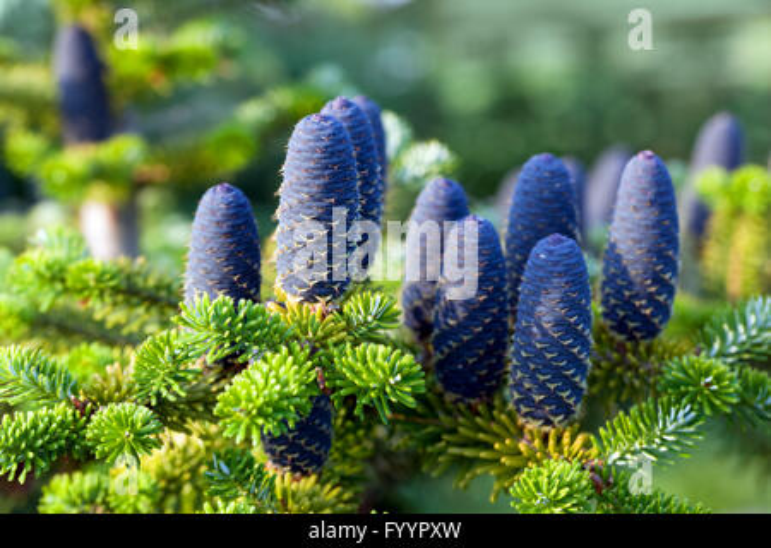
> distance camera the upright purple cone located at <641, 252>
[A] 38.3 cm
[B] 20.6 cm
A
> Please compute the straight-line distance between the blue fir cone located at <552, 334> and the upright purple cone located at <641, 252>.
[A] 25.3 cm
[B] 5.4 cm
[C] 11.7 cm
B
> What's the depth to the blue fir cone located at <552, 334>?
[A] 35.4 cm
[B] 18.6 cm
A
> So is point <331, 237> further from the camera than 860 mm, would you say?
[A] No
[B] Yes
A
